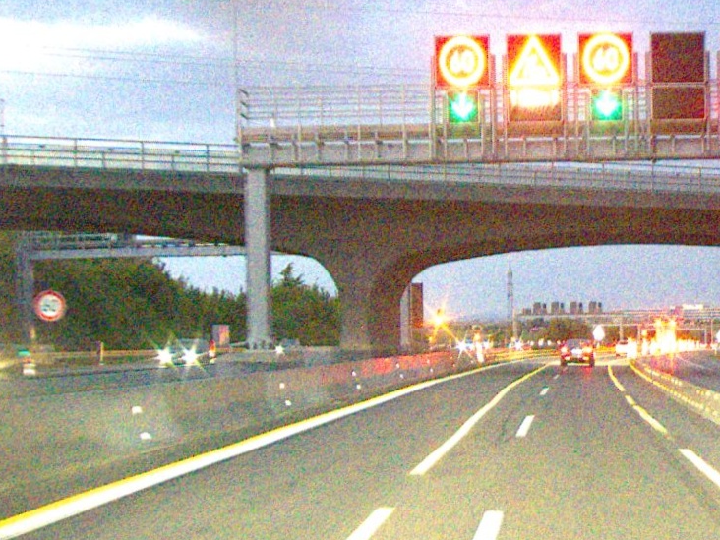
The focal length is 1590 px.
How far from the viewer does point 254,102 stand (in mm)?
41038

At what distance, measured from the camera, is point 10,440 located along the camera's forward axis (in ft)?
55.2

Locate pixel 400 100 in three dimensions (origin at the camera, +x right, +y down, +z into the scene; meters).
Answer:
(1.06, -4.05, 40.48)

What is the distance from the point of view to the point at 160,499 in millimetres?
15541

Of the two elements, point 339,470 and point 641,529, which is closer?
point 641,529

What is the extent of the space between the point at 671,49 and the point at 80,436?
24.2 metres

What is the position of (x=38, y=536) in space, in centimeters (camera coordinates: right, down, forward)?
(-245, 196, 1266)

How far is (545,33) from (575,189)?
2941cm

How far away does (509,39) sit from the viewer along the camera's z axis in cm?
4211

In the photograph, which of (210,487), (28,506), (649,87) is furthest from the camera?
(649,87)

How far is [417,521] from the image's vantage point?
44.6 feet

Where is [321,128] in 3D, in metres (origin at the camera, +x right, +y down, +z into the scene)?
(-0.96, -3.47, 41.69)

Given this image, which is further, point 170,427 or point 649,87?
point 649,87

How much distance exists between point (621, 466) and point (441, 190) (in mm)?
47327

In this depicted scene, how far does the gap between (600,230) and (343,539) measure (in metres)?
59.7

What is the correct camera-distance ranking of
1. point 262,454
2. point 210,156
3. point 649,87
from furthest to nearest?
point 210,156 > point 649,87 > point 262,454

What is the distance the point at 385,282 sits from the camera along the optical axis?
229 feet

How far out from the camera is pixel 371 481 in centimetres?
1736

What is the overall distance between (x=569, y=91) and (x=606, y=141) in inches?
65.2

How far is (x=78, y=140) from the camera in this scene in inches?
2443

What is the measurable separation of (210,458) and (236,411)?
6601 mm

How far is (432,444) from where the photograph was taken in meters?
23.7

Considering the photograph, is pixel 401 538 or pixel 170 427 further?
pixel 170 427
